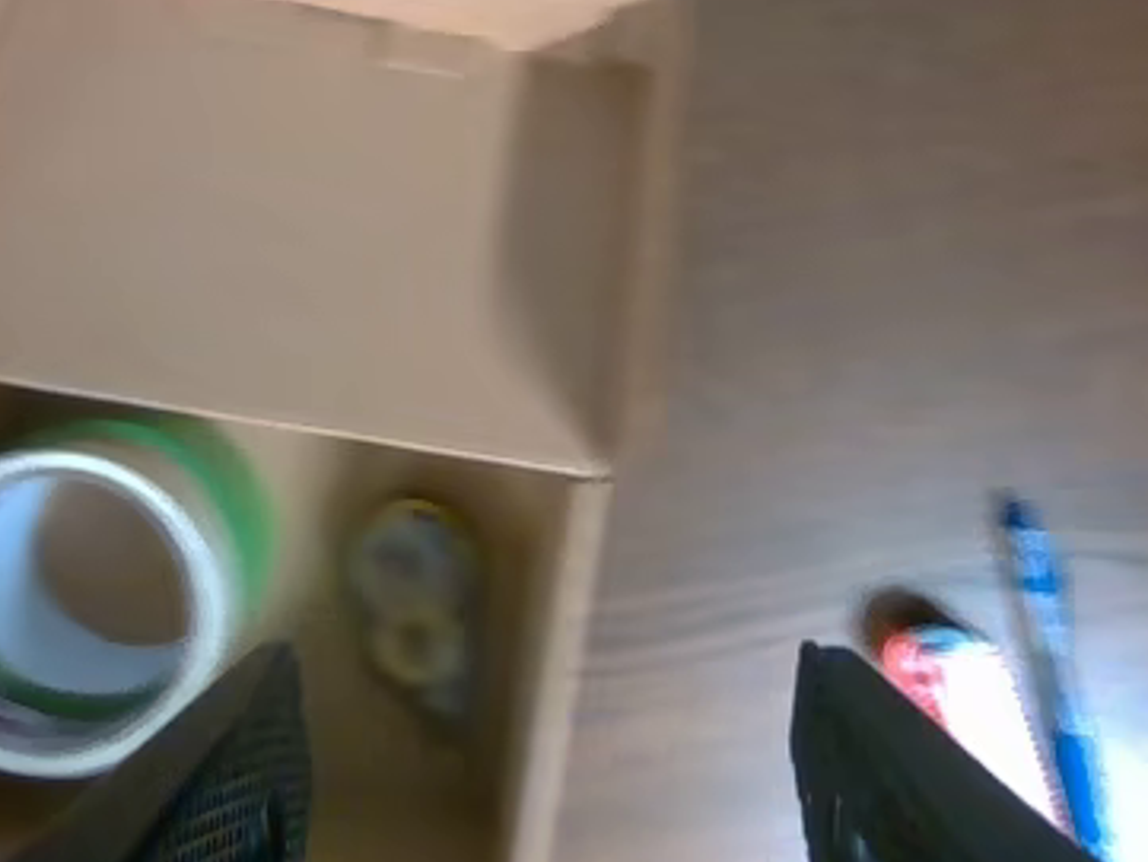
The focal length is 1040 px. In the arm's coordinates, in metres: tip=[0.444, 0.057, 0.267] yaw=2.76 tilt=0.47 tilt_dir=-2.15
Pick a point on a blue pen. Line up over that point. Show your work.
Blue pen: pixel (1028, 551)
Where the gripper would land: (494, 465)
Gap right in the picture ≈ 0.199 m
Gap up in the picture ≈ -0.043 m
Picture right, in the arm's axes = (cos(yaw), sin(yaw)) = (cos(2.76), sin(2.76)) = (-0.928, 0.372)
Picture up, in the arm's axes = (-sin(yaw), cos(yaw)) = (-0.372, -0.928)
Move = gap right × picture right + gap up × picture up = 0.199 × (-0.928, 0.372) + (-0.043) × (-0.372, -0.928) = (-0.169, 0.114) m
New position = tip + move = (0.444, 0.057) + (-0.169, 0.114) = (0.275, 0.171) m
Distance to move = √((-0.169)² + 0.114²) = 0.204 m
Already lined up (within 0.02 m)? 0.204 ≥ 0.02, so no
